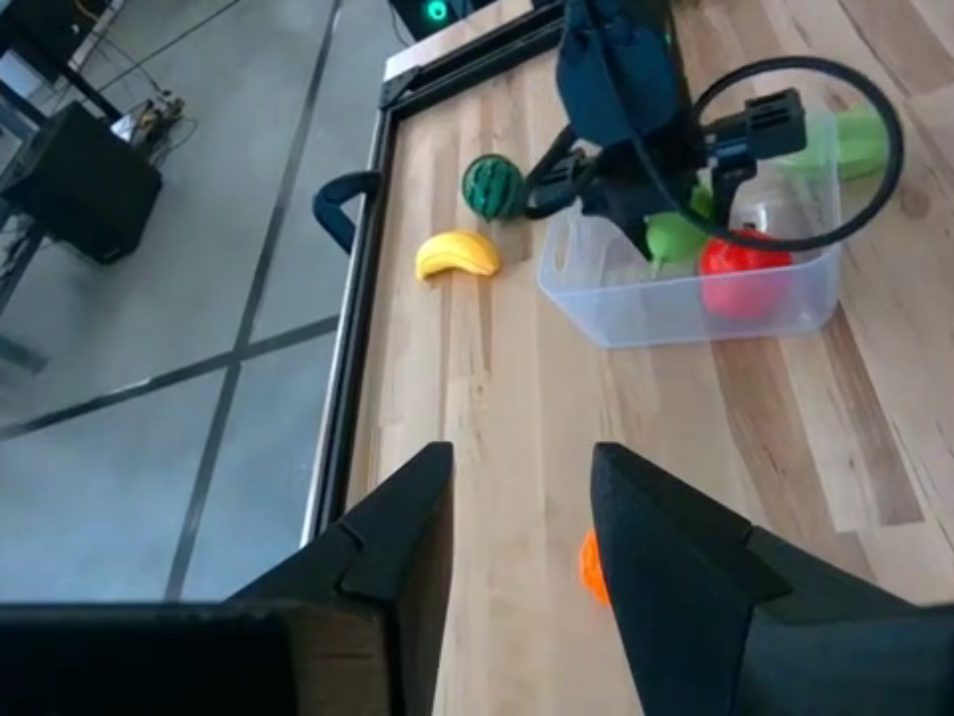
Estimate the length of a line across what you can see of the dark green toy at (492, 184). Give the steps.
Real size ≈ 6.0 cm
Opposite edges: (488, 156), (497, 219)
Apparent size = √((497 − 488)² + (219 − 156)²) = 64 px
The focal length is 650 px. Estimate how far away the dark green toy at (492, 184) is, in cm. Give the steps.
Depth = focal length × real size / apparent size = 650 × 6.0 / 64 = 60.9 cm
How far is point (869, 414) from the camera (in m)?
0.390
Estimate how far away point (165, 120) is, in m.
3.707
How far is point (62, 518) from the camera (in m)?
2.328
